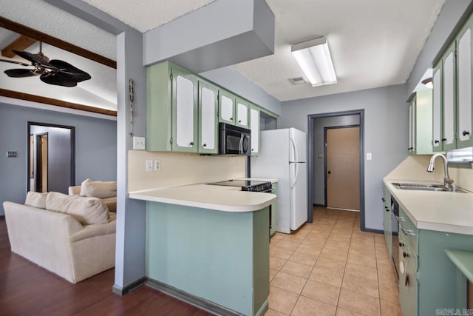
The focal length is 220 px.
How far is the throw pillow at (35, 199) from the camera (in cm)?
264.5
